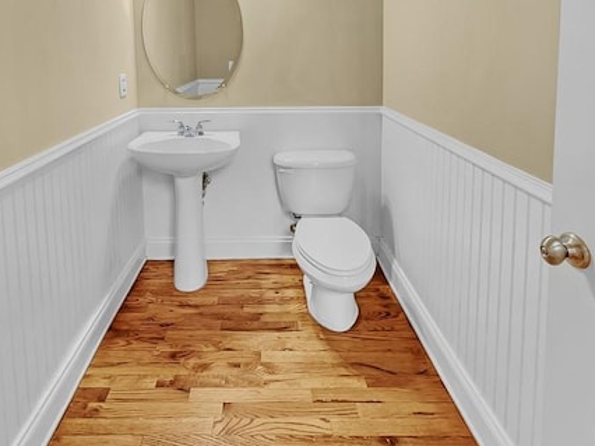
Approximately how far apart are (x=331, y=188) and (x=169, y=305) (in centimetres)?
101

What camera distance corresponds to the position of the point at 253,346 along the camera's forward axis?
3.00 meters

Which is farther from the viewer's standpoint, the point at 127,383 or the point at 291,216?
the point at 291,216

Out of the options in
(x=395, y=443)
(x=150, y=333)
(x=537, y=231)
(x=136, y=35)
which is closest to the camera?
(x=537, y=231)

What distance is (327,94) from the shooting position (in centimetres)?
403

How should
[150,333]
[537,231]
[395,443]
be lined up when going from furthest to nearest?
[150,333]
[395,443]
[537,231]

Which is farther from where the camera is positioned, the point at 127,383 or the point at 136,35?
the point at 136,35

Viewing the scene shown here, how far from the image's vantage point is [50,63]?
2427mm

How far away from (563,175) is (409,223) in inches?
88.0

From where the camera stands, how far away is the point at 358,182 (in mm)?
4131

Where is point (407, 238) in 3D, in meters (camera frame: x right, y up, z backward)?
(0.49, -0.07, -3.45)

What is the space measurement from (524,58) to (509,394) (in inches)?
34.4

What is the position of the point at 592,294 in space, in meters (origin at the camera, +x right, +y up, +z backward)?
(0.41, -0.10, -1.08)

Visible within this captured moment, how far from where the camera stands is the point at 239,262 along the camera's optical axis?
4.16 m

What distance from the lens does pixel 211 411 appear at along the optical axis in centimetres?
245

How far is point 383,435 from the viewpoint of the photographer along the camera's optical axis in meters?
2.31

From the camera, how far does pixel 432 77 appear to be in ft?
9.65

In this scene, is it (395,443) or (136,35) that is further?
(136,35)

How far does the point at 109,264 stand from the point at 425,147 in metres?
1.44

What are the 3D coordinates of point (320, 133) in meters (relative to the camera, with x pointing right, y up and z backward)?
(0.12, 0.48, -4.07)

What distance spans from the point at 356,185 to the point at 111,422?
2.16m

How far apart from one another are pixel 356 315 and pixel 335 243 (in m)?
0.34

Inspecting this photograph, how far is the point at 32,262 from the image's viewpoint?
7.12 ft
